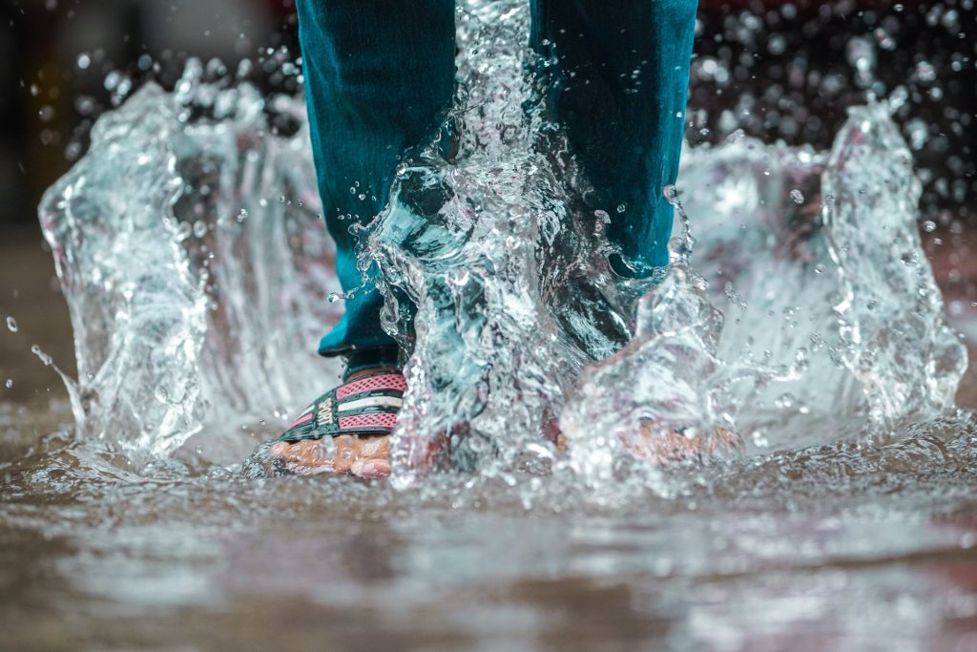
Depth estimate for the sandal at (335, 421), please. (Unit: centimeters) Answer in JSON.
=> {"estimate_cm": 137}
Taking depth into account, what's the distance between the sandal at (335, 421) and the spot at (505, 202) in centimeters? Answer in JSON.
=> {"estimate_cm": 21}
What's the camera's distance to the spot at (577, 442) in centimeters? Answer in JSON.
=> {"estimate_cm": 126}
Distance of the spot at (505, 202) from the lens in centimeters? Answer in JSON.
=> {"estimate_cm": 142}
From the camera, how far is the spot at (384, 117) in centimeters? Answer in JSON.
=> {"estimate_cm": 141}
